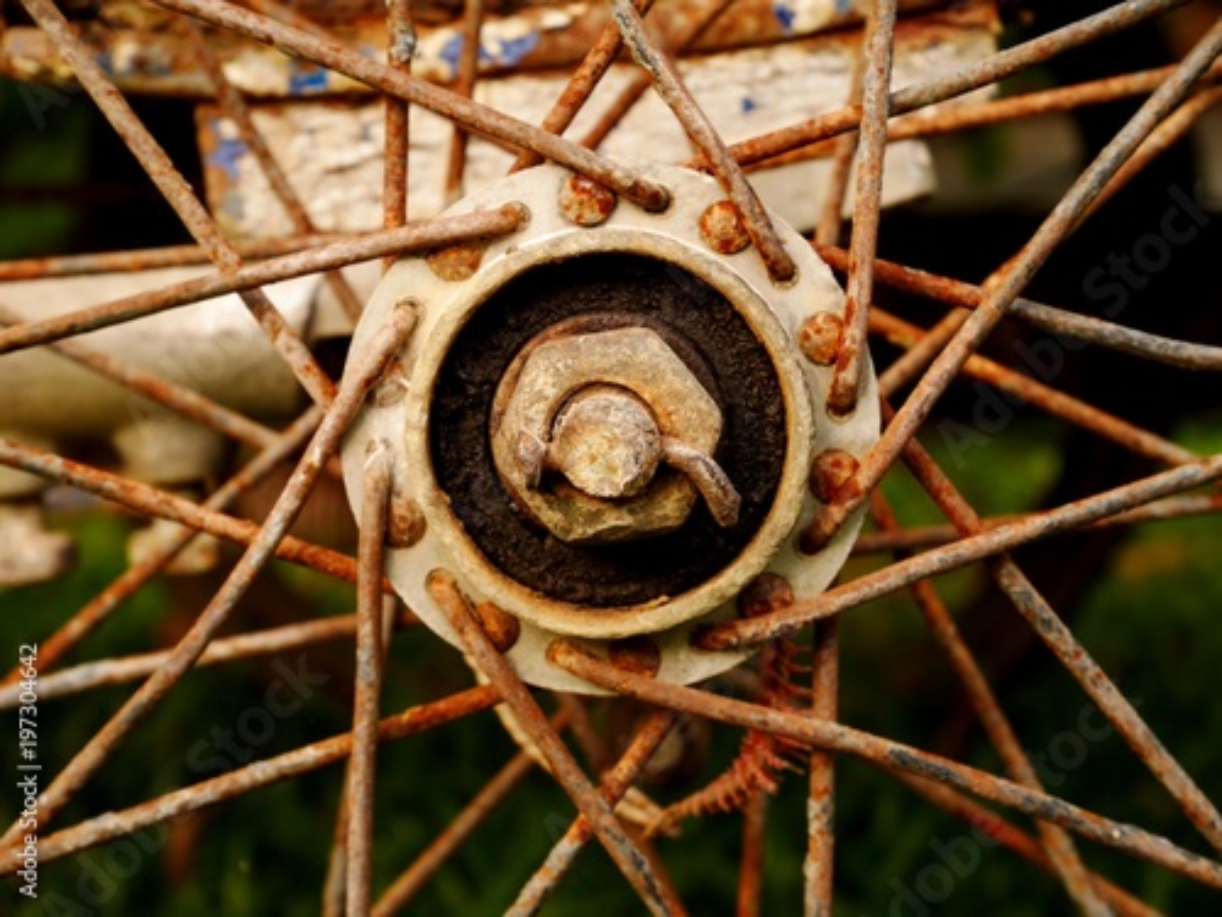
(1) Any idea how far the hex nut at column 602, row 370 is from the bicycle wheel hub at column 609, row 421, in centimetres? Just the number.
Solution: 0.9
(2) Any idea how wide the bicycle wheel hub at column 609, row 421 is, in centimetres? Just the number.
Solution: 5.2
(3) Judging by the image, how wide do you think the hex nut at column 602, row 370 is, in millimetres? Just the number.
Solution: 21
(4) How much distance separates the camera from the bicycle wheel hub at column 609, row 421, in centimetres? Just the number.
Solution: 21.6
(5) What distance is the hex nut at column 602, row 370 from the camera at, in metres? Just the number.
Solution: 0.224
